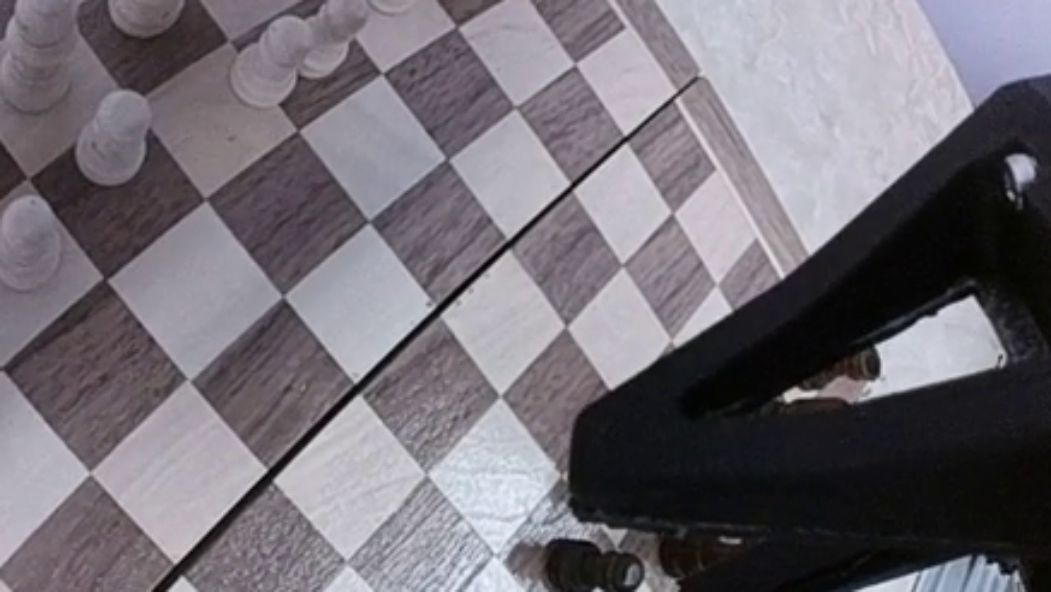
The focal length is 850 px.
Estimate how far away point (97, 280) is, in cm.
16.7
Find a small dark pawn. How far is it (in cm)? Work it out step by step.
Location: (580, 566)
Edges: (544, 566), (643, 566)
Apparent size = 643 − 544 = 99 px
Physical size ≈ 2.8 cm
Depth = focal length × physical size / apparent size = 850 × 2.8 / 99 = 24.0 cm
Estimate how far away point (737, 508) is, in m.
0.089
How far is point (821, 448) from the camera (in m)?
0.084
